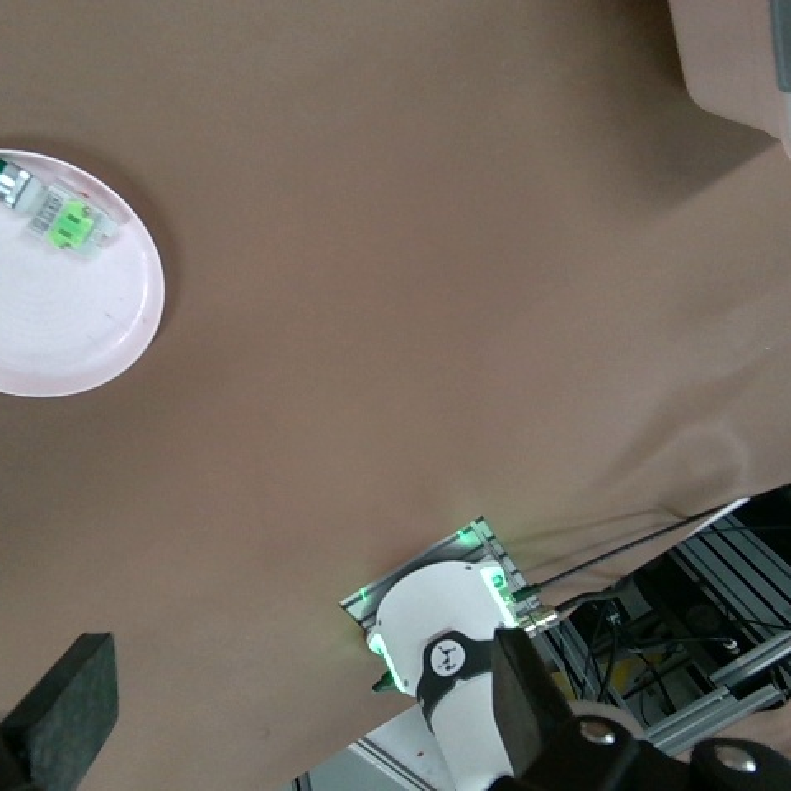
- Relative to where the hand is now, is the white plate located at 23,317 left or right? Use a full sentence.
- Aligning the TCP with the white plate located at 23,317 requires a shift to the left.
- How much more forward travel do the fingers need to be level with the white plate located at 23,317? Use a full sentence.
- To be level with the white plate located at 23,317, the gripper must still advance 327 millimeters.
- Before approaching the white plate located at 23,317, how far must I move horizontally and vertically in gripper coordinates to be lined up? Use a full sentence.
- Aligning the claw with the white plate located at 23,317 in the gripper's own frame takes 237 millimeters left and 99 millimeters up.
